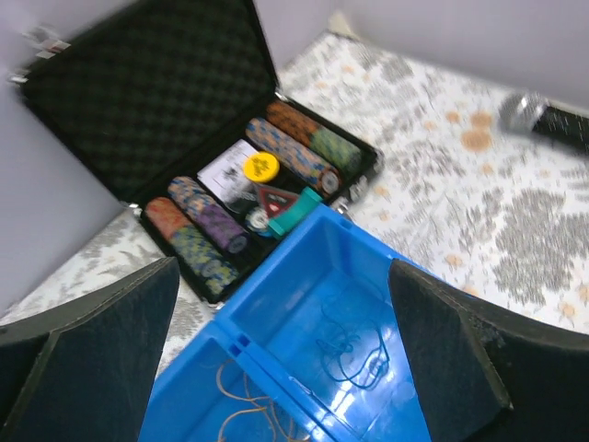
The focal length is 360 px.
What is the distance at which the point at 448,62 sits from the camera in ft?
2.02

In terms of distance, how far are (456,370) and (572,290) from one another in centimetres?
38.7

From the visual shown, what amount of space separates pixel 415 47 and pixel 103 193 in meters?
0.58

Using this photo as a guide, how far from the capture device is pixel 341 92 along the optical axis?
607mm

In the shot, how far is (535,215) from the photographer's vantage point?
0.43 metres

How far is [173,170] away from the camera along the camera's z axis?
52.5 centimetres

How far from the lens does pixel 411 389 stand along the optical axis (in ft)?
1.17

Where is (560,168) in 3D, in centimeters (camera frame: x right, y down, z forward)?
(34.8, -7.0, 45.3)

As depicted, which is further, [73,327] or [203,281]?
[203,281]

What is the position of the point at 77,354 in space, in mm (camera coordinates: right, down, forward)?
(-46, 28, 78)

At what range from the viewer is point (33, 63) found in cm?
36.1

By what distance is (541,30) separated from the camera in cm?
48.8

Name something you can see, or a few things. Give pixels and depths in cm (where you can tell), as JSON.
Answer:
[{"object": "bin", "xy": [304, 241], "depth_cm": 35.4}, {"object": "thin bluish wire", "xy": [350, 378]}]

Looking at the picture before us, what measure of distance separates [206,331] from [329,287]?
167 mm

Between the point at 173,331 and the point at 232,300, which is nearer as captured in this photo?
the point at 232,300

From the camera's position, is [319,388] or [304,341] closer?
[319,388]

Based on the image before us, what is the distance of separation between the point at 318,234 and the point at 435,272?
0.507 feet

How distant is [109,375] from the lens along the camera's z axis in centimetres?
9.1
